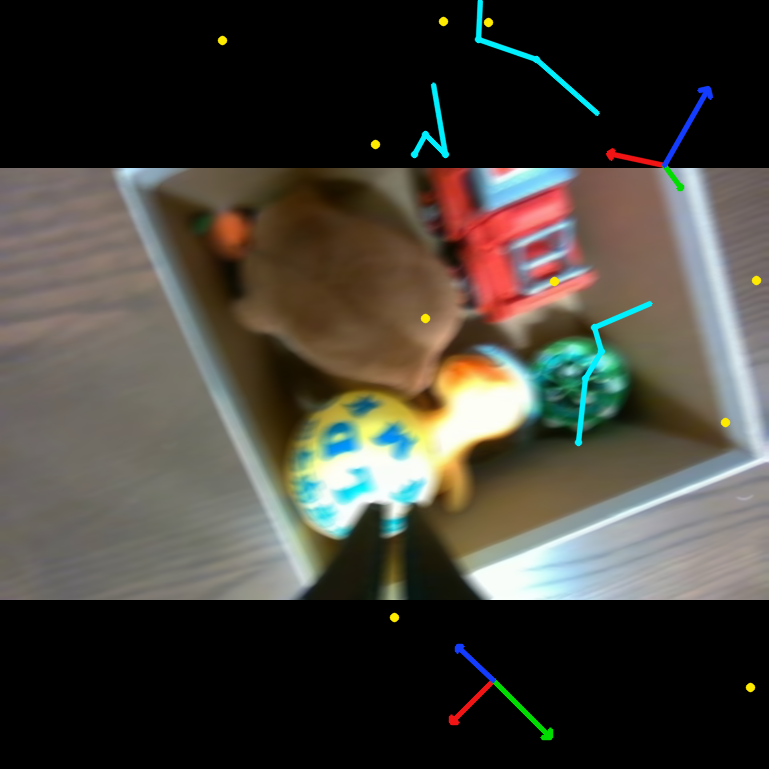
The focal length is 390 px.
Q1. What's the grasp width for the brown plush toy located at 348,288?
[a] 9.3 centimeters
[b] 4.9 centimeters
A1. [a]

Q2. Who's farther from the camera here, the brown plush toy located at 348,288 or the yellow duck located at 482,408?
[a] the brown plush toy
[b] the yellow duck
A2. [b]

